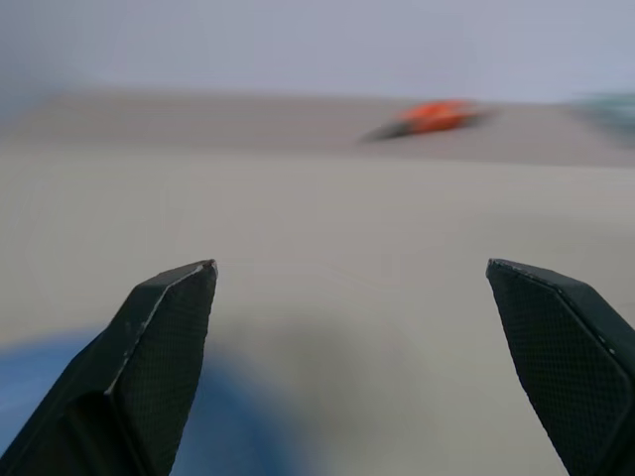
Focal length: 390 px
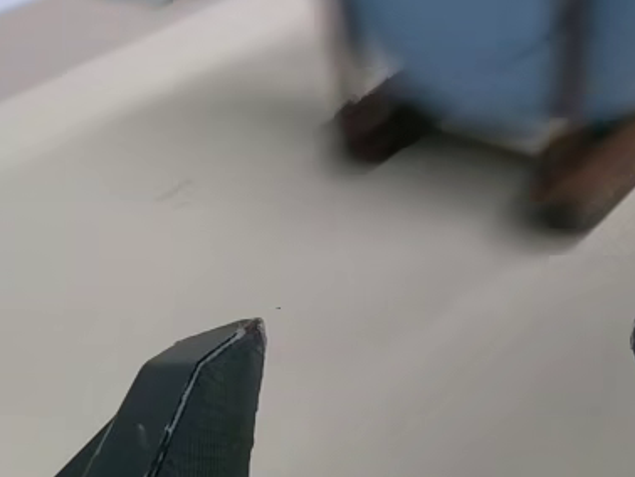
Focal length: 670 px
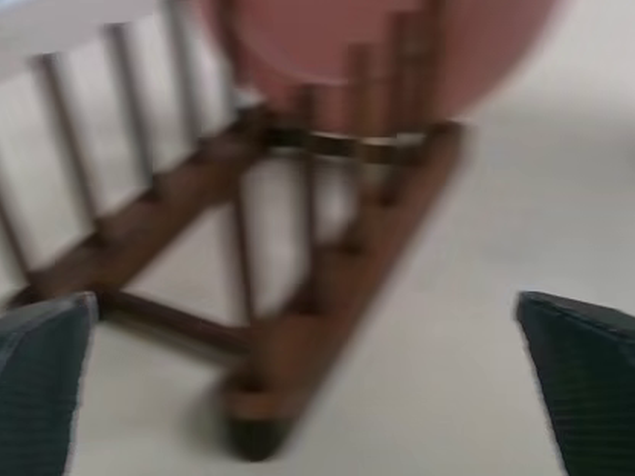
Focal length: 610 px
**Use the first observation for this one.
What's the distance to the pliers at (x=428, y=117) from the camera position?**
It's 49 centimeters away.

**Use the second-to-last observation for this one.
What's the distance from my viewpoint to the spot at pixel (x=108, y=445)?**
7 centimeters.

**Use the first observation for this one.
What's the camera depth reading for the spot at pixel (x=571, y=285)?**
I'd say 8 centimeters.

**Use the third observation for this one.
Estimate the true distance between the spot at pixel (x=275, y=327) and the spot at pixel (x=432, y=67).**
Close to 14 centimeters.

